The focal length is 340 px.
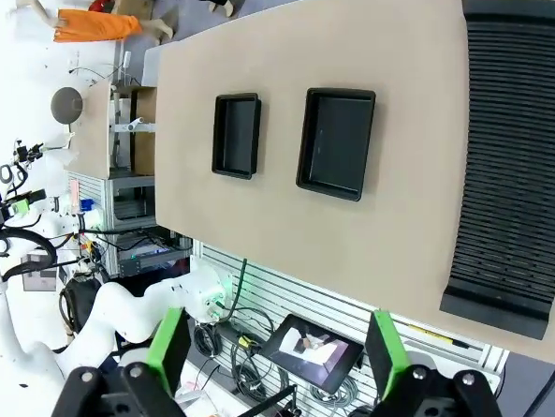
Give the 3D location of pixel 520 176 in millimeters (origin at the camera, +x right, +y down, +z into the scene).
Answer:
(345, -49, 385)

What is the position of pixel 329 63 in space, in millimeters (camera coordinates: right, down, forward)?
(100, -278, 595)

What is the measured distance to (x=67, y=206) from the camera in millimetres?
2298

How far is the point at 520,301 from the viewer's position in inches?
15.41

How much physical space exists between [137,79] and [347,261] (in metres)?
3.018

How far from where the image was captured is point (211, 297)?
3.492 ft

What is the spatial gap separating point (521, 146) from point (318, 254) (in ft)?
1.408

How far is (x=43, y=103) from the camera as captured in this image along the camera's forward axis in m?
2.624

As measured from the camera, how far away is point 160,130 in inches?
40.13

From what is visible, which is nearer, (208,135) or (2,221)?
(2,221)

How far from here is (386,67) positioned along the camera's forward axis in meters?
0.525

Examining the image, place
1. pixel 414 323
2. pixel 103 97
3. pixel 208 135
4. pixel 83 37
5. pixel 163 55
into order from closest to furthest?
1. pixel 414 323
2. pixel 208 135
3. pixel 163 55
4. pixel 103 97
5. pixel 83 37

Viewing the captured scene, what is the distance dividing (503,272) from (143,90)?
2316 millimetres

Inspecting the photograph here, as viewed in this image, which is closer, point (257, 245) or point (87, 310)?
point (257, 245)

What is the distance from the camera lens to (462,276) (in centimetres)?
45.6

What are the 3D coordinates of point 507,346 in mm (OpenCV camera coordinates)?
(375, 218, 418)

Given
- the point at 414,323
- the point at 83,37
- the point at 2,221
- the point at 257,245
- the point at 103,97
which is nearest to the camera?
the point at 2,221

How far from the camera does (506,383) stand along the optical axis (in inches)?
44.24

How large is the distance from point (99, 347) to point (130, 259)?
134.5 centimetres

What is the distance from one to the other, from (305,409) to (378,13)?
41.74 inches

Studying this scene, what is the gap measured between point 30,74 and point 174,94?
275.2 cm

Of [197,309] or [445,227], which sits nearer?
[445,227]

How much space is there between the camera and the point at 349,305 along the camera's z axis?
2.572 feet
